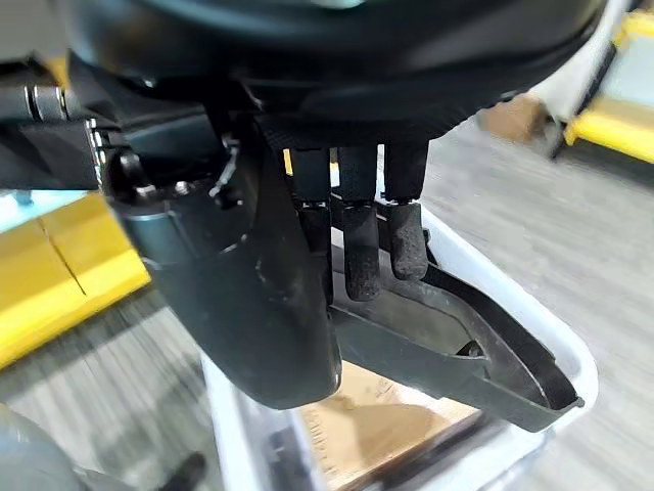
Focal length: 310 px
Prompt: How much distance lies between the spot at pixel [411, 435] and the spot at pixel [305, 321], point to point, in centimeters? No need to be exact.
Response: The spot at pixel [411, 435] and the spot at pixel [305, 321] sit about 33 cm from each other.

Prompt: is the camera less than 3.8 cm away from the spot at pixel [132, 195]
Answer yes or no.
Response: No.

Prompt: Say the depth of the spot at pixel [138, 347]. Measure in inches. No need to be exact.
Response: The spot at pixel [138, 347] sits 34 in from the camera.

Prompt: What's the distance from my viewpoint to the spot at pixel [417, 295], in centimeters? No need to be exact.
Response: The camera sees the spot at pixel [417, 295] at a depth of 20 cm.

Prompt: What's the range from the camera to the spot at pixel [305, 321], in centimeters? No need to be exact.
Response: In this image, the depth of the spot at pixel [305, 321] is roughly 8 cm.

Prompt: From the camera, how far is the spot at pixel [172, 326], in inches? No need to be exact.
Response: The spot at pixel [172, 326] lies at roughly 36 in from the camera.

